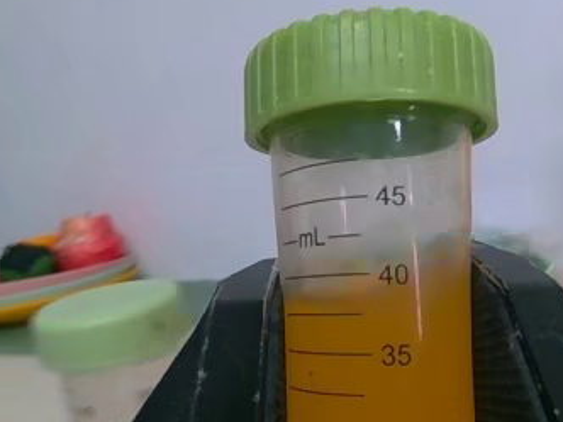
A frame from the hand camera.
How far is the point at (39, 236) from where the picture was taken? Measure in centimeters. 78.0 centimeters
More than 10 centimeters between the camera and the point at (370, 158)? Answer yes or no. no
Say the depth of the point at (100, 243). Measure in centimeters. 71.9 centimeters
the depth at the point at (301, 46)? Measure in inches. 3.2 inches
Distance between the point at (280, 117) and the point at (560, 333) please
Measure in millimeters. 41 millimeters
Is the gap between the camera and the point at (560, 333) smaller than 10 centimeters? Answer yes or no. yes
